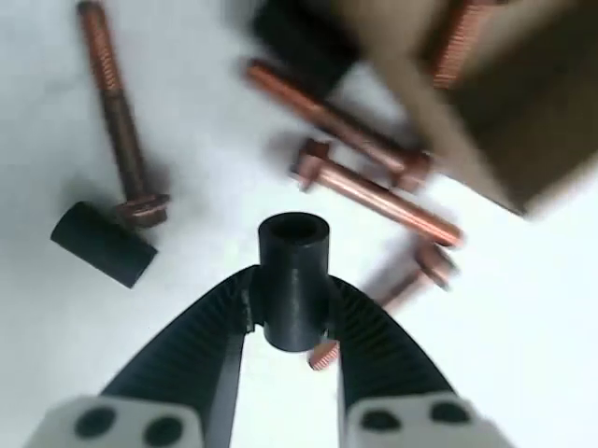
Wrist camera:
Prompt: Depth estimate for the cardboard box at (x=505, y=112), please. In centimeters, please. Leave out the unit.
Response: 15.7

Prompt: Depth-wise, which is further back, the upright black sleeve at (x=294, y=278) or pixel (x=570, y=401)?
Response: pixel (x=570, y=401)

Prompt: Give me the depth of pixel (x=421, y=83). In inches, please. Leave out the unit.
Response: 4.6

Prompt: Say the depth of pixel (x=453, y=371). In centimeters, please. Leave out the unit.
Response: 19.8

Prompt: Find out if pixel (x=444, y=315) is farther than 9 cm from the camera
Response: yes

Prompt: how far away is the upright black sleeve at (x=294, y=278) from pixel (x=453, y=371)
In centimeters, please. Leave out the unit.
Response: 12.2

